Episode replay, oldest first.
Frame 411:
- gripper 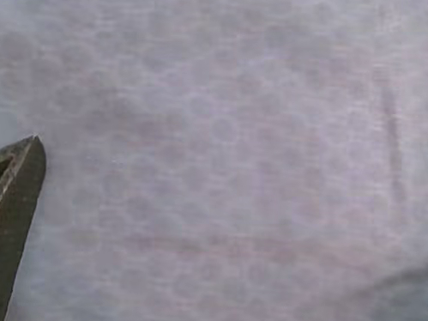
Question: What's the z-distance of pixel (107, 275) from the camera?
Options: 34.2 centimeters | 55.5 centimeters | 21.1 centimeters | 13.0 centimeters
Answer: 13.0 centimeters

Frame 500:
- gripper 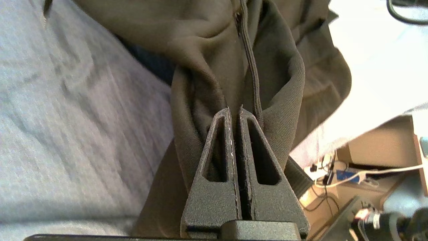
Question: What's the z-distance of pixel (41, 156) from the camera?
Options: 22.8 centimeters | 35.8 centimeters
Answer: 22.8 centimeters

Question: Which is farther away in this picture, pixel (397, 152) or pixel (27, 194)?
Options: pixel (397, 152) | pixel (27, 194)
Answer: pixel (397, 152)

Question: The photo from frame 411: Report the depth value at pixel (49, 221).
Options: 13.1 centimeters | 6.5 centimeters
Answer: 13.1 centimeters

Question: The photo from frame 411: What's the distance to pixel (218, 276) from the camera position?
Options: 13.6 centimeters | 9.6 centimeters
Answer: 13.6 centimeters

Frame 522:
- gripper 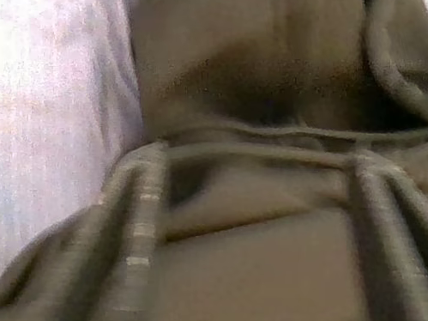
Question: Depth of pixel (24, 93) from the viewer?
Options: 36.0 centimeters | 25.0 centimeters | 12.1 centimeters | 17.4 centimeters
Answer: 25.0 centimeters

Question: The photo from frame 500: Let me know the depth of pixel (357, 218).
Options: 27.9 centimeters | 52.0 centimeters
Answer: 52.0 centimeters

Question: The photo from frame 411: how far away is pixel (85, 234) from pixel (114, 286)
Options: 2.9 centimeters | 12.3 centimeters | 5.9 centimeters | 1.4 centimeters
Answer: 1.4 centimeters

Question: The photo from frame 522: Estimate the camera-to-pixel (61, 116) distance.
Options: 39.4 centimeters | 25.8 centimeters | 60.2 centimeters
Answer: 25.8 centimeters

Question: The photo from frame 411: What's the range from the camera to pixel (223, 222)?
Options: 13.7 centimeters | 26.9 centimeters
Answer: 13.7 centimeters

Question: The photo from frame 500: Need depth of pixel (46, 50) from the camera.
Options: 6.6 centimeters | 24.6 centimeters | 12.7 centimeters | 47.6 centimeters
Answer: 24.6 centimeters

